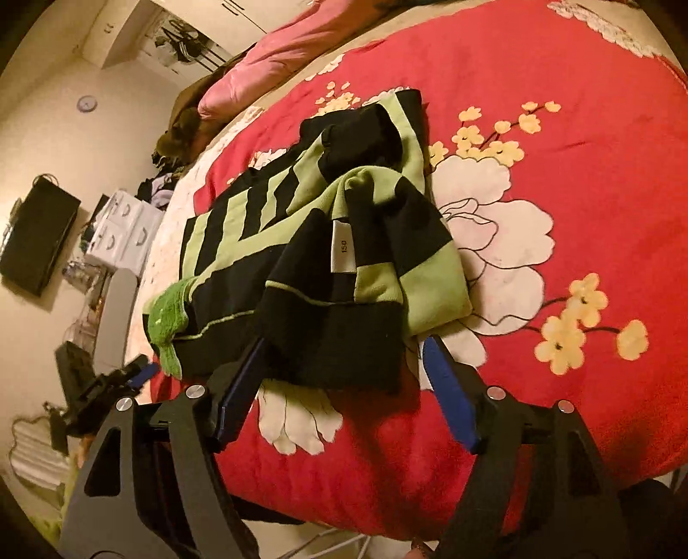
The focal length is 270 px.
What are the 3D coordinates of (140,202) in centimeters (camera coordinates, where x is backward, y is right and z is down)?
(-142.8, -144.8, -51.2)

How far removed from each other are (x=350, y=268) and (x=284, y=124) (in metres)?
0.39

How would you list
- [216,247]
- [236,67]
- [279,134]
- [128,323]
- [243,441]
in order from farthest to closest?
1. [128,323]
2. [236,67]
3. [279,134]
4. [216,247]
5. [243,441]

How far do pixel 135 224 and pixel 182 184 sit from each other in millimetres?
852

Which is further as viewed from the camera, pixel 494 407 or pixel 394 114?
pixel 394 114

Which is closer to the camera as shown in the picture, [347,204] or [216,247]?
[347,204]

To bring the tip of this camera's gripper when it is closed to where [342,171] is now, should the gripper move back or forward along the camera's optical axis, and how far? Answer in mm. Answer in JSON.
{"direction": "forward", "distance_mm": 62}

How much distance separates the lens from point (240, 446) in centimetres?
19.3

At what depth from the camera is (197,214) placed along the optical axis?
0.46m

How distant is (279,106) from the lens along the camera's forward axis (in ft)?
1.49

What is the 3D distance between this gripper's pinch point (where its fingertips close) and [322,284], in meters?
0.04

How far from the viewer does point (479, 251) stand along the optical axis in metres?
0.14

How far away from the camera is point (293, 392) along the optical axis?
0.585 feet

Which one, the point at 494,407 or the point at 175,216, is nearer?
the point at 494,407

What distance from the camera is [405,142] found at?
19.2 centimetres

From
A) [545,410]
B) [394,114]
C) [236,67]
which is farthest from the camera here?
[236,67]

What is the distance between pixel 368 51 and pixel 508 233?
1.429 feet

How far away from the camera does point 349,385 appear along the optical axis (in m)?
0.13

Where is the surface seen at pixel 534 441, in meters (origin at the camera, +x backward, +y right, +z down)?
(-0.055, 0.061, 0.054)

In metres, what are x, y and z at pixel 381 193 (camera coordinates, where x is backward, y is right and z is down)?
(-0.143, 0.021, -0.045)

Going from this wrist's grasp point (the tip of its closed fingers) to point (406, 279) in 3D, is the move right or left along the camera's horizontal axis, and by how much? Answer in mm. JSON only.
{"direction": "right", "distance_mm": 31}

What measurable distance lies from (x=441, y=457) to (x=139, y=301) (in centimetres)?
94.1

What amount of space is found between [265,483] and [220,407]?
16.3 cm

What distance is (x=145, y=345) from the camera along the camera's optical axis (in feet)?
1.62

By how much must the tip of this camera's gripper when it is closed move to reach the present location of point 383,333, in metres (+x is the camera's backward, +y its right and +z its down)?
(-0.002, 0.019, -0.007)

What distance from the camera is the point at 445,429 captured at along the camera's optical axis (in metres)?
0.11

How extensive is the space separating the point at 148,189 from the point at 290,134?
6.059 feet
